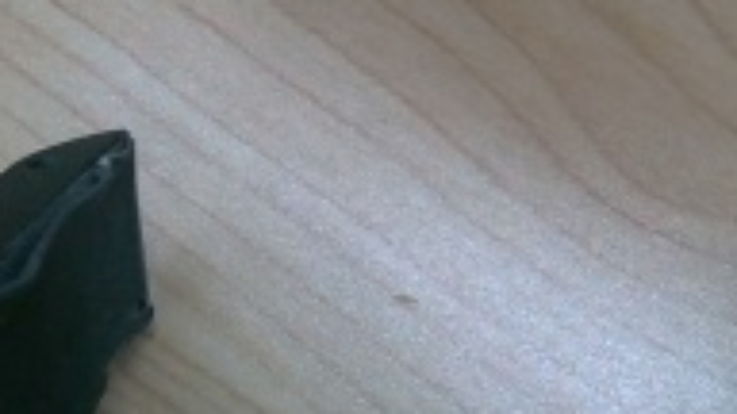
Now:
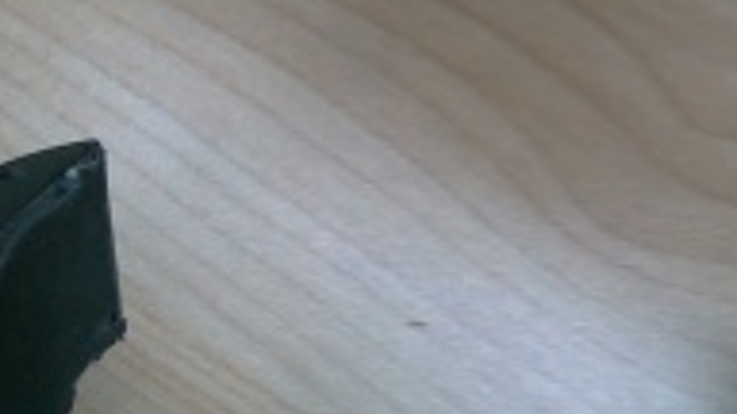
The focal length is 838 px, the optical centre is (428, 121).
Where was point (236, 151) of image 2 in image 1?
[188, 85]
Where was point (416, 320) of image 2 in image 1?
[403, 294]
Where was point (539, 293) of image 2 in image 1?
[555, 263]
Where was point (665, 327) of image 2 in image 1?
[710, 308]
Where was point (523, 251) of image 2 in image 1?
[536, 211]
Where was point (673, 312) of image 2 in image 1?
[719, 289]
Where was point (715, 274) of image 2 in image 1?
out of view
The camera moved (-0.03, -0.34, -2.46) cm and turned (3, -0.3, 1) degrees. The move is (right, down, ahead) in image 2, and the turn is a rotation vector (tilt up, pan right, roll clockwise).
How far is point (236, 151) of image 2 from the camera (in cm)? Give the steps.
Match in image 1: (188, 85)
Lens distortion: small
With the camera's turn undone = (188, 85) rotated by (-3, 0.3, -1) degrees = (193, 133)
Shift in x = 193 - 236 = -43 px
Pixels from centre = 193 - 428 = -235 px
Depth = (focal length * move right - pixels from centre * move ahead) / shift = (838 * (-0.03) - (-235) * (-2.46)) / (-43) = (-25.14 - 578.1) / (-43) = -603.24 / (-43) = 14.0 cm
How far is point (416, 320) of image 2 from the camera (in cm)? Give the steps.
Match in image 1: (403, 294)
Lens distortion: small
With the camera's turn undone = (403, 294) rotated by (-3, 0.3, -1) degrees = (411, 341)
Shift in y = 341 - 320 = 21 px
Pixels from centre = 341 - 121 = 220 px
Depth = (focal length * move down - pixels from centre * move ahead) / shift = (838 * (-0.34) - 220 * (-2.46)) / 21 = (-284.92 - (-541.2)) / 21 = 256.28 / 21 = 12.2 cm
